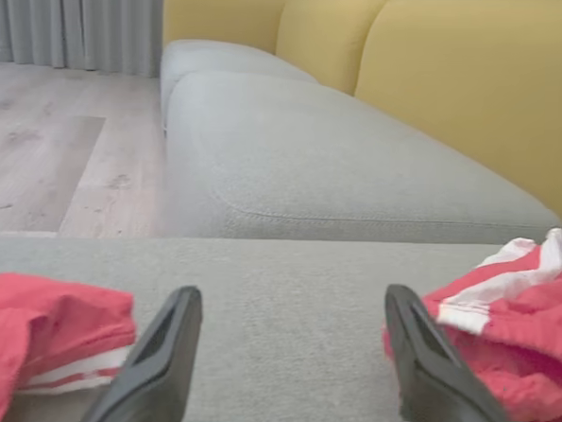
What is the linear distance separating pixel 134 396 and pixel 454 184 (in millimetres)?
672

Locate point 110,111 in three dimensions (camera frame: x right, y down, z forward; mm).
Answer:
(-823, -478, 2322)

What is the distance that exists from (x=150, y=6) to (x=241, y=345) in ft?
11.469

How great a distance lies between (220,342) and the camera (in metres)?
0.241

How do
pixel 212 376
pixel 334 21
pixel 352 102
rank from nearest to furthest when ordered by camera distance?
pixel 212 376
pixel 352 102
pixel 334 21

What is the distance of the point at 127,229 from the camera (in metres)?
1.166

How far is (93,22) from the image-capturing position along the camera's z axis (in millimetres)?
3245

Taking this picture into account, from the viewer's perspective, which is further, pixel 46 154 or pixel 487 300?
pixel 46 154

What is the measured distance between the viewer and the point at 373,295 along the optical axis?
0.305 meters

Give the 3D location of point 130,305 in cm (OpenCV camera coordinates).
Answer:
(-6.8, 4.3, 20.8)

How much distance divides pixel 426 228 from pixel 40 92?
2.467 meters

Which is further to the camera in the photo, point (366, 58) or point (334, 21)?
point (334, 21)

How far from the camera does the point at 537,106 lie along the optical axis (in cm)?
82.7

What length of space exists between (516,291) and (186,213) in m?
0.489

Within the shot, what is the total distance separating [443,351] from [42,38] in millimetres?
3691

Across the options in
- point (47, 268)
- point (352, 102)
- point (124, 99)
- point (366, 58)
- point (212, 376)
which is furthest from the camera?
point (124, 99)

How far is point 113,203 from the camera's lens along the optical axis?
4.297 ft

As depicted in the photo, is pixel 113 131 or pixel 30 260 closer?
pixel 30 260

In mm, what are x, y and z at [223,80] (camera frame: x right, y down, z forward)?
(-152, -341, 1277)

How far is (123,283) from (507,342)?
221 millimetres

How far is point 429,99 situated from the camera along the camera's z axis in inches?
45.94

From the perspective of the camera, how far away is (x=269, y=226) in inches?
21.45

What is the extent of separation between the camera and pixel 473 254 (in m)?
0.413
